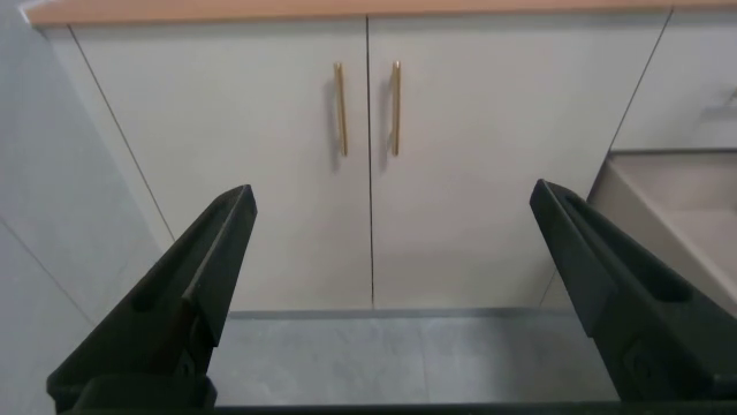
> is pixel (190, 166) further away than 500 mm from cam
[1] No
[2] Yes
[2]
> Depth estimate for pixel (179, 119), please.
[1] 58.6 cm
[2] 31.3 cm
[1]
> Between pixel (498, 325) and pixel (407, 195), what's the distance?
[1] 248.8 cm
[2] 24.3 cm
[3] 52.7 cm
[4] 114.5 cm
[3]
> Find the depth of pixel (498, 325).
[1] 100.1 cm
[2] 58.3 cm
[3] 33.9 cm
[1]
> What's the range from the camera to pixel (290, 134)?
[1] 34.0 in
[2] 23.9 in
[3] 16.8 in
[2]
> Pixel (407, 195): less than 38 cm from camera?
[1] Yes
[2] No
[2]
